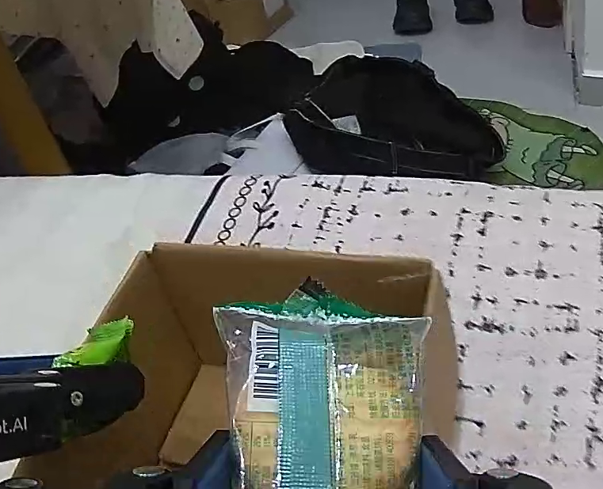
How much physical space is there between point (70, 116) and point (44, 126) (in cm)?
50.7

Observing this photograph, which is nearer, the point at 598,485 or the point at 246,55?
the point at 598,485

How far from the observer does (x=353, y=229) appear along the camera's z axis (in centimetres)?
43.4

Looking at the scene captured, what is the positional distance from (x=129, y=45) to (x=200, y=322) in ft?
3.047

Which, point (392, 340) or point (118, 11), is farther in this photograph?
point (118, 11)

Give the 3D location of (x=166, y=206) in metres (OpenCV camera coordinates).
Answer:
(-0.118, -0.034, 0.506)

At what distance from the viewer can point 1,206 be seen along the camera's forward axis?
59.9 cm

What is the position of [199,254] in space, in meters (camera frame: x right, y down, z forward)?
(-0.053, 0.005, 0.302)

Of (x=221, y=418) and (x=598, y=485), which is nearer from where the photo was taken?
(x=598, y=485)

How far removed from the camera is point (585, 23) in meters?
1.140

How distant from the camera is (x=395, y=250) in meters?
0.412

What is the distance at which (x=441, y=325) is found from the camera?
0.817ft

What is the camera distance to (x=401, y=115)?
1.042 metres

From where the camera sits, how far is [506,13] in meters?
1.651

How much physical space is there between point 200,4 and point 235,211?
5.023ft

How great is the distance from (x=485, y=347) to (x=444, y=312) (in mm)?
99

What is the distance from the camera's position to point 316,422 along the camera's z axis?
0.131m
